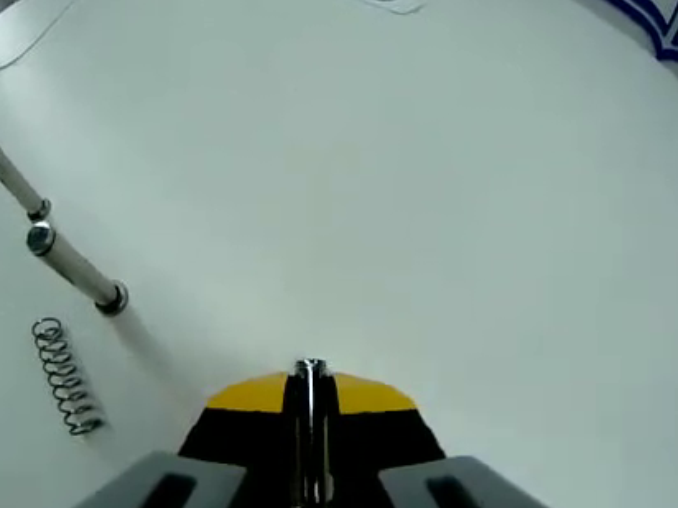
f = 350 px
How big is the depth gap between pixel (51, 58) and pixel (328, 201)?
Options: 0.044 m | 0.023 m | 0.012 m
0.044 m
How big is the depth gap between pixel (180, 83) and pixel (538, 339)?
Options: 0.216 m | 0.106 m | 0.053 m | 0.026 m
0.053 m
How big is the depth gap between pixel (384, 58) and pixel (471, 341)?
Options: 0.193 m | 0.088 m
0.088 m
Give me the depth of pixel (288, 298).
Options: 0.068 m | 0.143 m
0.143 m
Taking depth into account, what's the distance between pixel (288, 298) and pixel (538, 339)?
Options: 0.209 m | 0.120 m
0.120 m
